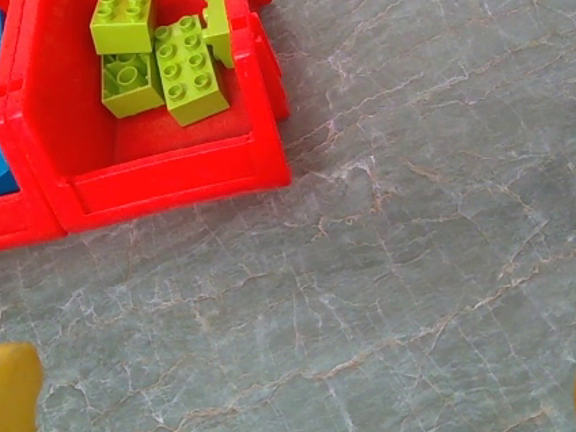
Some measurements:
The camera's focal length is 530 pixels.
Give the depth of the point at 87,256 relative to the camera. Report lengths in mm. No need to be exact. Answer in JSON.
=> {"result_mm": 304}
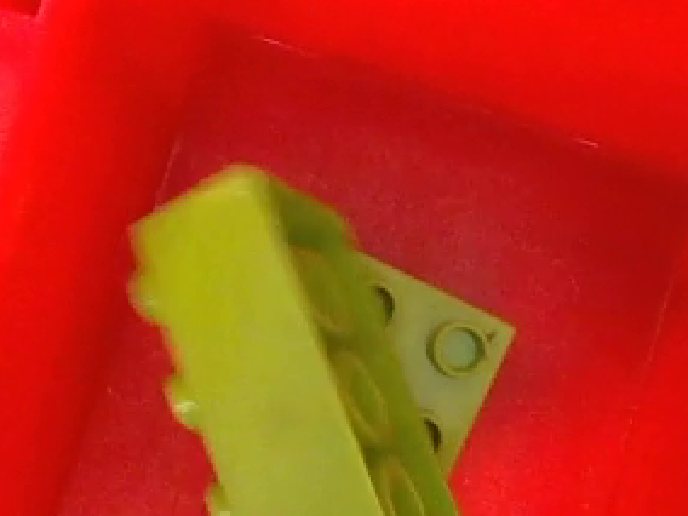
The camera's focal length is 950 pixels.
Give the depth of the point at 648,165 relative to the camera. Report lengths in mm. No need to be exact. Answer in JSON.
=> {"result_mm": 178}
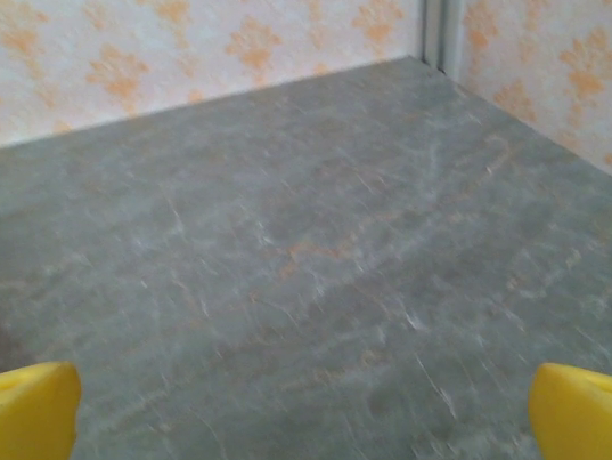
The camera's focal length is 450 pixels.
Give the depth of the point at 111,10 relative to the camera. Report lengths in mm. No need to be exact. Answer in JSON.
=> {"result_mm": 413}
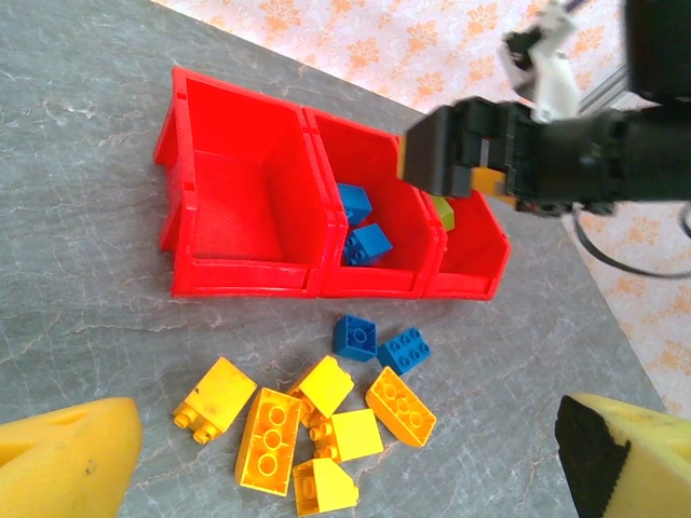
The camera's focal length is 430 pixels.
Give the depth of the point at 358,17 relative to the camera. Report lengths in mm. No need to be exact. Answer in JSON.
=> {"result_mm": 603}
